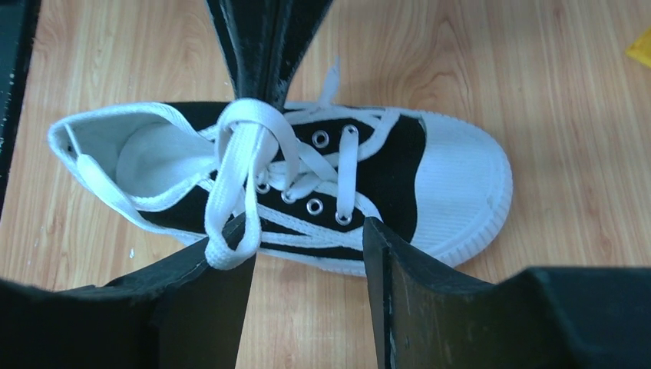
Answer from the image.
If the gripper were directly over the shoe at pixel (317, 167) but should be over the yellow toy block at pixel (633, 50), which way should it shift to correct the error, right or left?
A) left
B) right
B
If this photo were printed on thin paper and held up to a light, would the yellow toy block at pixel (633, 50) look to the left or right of the shoe when seen from the front?
A) right
B) left
A
